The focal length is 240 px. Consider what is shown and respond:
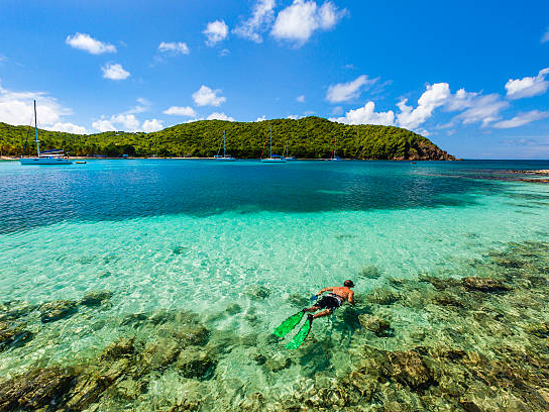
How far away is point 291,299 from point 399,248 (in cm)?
763

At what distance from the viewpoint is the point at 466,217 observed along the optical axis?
19.8 meters

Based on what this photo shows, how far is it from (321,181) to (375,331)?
43.1 metres

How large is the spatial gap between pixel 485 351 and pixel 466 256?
286 inches

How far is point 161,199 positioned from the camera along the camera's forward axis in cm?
2515

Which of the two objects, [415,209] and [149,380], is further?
[415,209]

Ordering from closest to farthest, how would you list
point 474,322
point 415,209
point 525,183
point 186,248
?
point 474,322
point 186,248
point 415,209
point 525,183

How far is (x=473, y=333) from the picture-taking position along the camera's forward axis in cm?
660

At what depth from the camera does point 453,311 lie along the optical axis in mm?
7573

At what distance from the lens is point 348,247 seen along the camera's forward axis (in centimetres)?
1285

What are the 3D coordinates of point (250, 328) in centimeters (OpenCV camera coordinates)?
(-69, 350, 671)

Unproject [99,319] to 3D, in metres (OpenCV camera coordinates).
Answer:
(-5.08, 3.29, 6.66)

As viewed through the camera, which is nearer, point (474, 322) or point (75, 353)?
point (75, 353)

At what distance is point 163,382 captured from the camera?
16.1 ft

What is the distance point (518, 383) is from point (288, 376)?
4.76m

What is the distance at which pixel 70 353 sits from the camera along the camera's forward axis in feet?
17.8

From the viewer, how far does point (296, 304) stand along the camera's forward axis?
787 cm

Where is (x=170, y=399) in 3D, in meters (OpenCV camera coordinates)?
(-2.05, 3.78, 4.55)

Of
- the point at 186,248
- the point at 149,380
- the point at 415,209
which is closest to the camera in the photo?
the point at 149,380

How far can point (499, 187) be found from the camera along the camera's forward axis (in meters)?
40.4

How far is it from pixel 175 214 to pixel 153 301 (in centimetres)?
1206

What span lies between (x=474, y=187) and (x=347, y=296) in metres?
45.7

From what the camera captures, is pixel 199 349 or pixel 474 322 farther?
pixel 474 322
